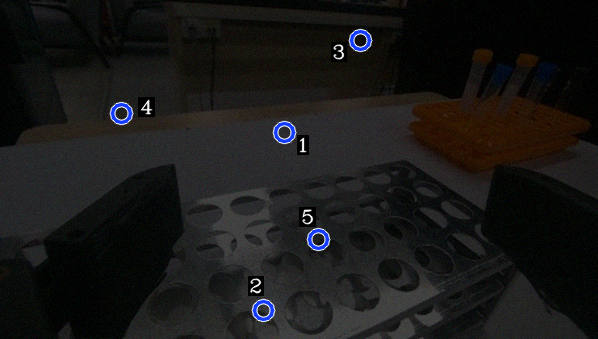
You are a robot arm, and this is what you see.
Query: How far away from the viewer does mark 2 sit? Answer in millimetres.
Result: Roughly 117 mm.
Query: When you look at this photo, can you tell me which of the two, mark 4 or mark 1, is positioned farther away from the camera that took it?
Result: Mark 4.
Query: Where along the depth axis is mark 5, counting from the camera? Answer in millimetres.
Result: Roughly 151 mm.
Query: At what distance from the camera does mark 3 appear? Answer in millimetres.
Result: Roughly 1753 mm.
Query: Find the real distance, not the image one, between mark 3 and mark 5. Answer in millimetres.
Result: Roughly 1813 mm.
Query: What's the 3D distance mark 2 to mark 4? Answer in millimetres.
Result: Roughly 2320 mm.
